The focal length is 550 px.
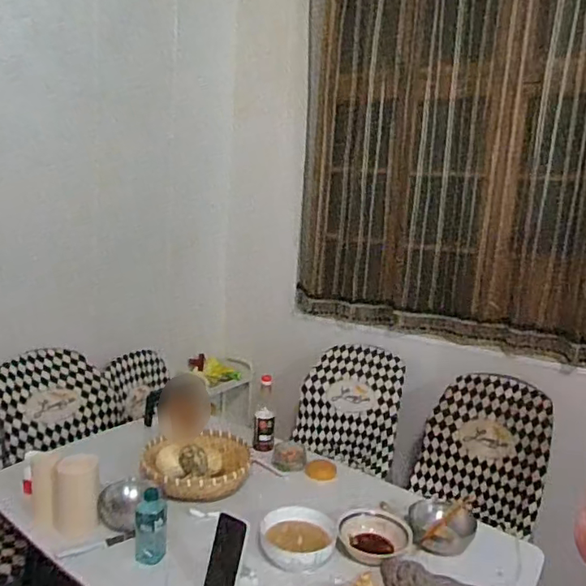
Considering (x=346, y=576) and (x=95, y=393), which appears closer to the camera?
(x=346, y=576)

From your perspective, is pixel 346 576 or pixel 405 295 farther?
pixel 405 295

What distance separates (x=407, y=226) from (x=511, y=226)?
0.402 meters

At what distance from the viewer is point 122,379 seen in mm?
2191

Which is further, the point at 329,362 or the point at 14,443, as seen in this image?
the point at 329,362

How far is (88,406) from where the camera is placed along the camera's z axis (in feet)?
6.525

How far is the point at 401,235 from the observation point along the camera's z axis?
226.9 centimetres

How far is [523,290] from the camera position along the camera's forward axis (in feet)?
6.880

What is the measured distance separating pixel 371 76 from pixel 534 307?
45.14 inches

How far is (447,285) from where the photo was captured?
7.320 ft

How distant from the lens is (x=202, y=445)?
149.7 centimetres

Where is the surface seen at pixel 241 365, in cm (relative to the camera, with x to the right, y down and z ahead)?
(-25.5, 35.9, 269.8)

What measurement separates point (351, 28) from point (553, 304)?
1.393m

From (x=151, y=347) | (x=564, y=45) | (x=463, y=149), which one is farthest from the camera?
(x=151, y=347)

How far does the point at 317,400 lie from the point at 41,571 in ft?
3.783

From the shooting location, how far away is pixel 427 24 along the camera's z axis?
2.176 m

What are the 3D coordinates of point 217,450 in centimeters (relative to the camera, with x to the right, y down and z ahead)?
(-21.2, 44.1, 152.6)

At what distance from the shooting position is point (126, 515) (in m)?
1.293

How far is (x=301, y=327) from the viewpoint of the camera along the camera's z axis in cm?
255.2

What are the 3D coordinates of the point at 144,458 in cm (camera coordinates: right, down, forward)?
(-38.4, 42.8, 140.9)

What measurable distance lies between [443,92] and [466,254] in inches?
25.43

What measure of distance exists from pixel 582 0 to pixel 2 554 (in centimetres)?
252.3

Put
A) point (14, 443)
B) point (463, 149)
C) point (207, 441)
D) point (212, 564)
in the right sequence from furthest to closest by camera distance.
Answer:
point (463, 149) → point (14, 443) → point (207, 441) → point (212, 564)
